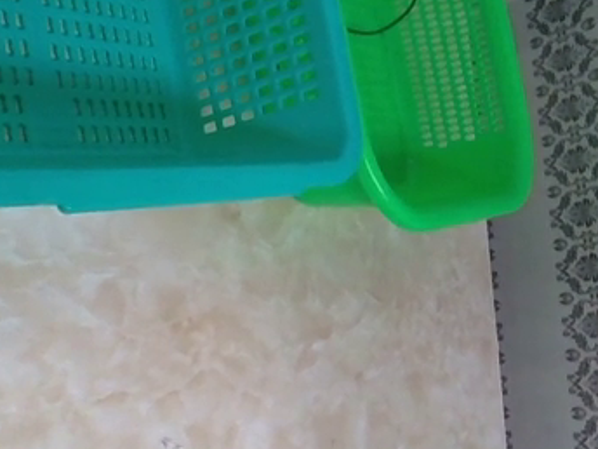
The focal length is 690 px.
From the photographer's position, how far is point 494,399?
2.298 feet

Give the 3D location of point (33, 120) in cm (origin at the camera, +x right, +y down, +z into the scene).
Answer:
(-13.7, -5.4, 34.1)

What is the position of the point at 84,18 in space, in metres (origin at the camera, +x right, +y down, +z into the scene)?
(-0.121, -0.117, 0.378)

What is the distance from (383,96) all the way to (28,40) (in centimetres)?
35.1

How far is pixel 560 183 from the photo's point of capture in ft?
2.626

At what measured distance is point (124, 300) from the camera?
37.0cm

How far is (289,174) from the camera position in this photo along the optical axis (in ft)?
1.098

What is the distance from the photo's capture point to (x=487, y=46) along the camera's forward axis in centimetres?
61.3

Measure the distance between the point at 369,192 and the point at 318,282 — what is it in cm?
11.8

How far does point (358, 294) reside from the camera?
1.804ft

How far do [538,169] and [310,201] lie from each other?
1.385ft

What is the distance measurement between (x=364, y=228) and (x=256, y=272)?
0.459 ft

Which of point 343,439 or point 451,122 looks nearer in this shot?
point 343,439

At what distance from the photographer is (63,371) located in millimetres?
332

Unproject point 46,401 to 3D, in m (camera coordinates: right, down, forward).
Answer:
(-0.125, 0.087, 0.321)

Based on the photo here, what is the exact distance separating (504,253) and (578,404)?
18.0 cm

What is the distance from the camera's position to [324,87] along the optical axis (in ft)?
1.271

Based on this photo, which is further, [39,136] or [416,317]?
[416,317]

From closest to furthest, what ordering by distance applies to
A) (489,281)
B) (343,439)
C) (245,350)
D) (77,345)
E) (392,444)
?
1. (77,345)
2. (245,350)
3. (343,439)
4. (392,444)
5. (489,281)

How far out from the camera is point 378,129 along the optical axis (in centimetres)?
60.7

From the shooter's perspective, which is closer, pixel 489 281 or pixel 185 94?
pixel 185 94

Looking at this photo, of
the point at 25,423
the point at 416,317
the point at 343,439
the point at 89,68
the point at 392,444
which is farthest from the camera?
the point at 416,317

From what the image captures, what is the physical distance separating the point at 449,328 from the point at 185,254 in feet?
1.071
